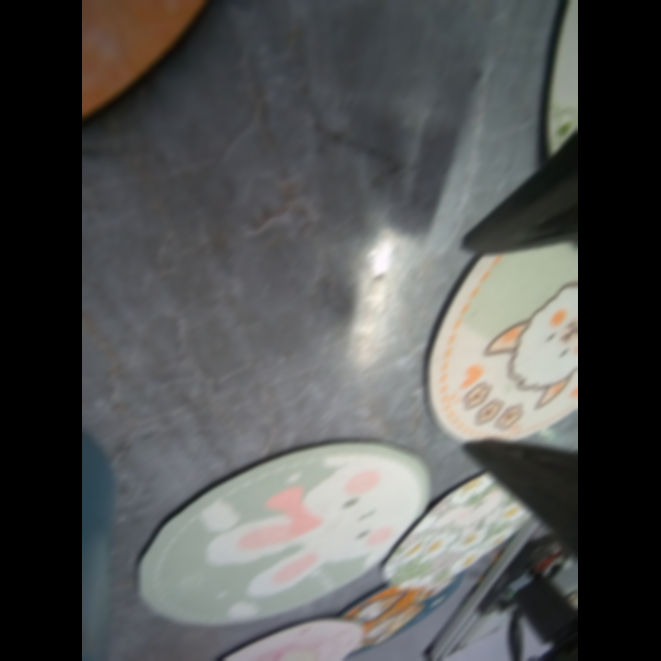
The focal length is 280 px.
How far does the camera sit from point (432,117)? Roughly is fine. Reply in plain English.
Roughly 9 centimetres from the viewpoint.
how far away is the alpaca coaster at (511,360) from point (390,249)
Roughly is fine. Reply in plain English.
The distance is about 10 centimetres.
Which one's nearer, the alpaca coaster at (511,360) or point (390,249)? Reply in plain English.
Point (390,249).
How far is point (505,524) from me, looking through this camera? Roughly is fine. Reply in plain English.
Somewhere near 27 centimetres.
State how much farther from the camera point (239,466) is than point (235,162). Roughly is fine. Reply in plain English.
by 5 centimetres
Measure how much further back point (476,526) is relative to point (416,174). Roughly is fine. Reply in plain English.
It's 15 centimetres farther away.
